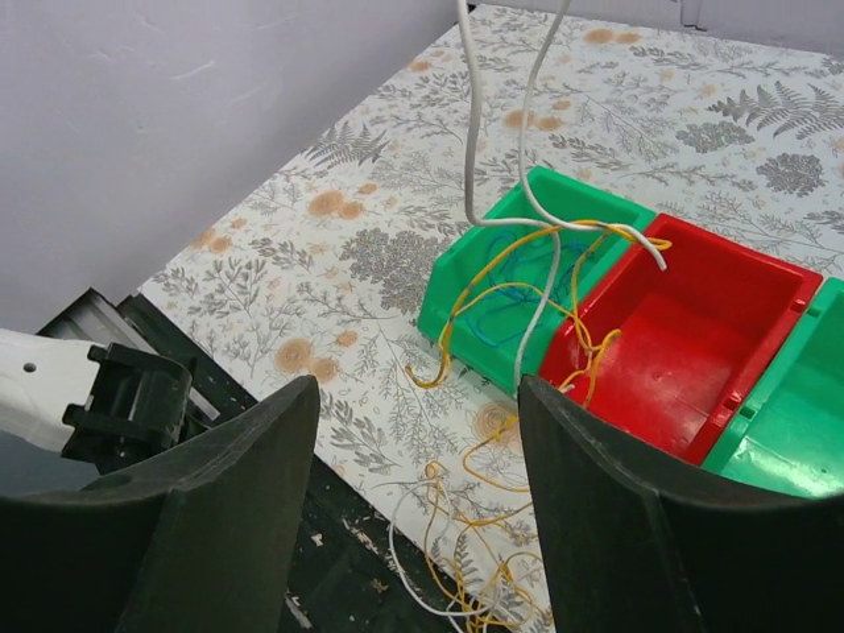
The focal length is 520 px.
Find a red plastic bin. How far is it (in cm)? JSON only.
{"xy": [704, 323], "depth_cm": 42.9}
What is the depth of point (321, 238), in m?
0.606
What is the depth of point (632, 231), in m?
0.393
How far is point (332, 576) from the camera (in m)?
0.388
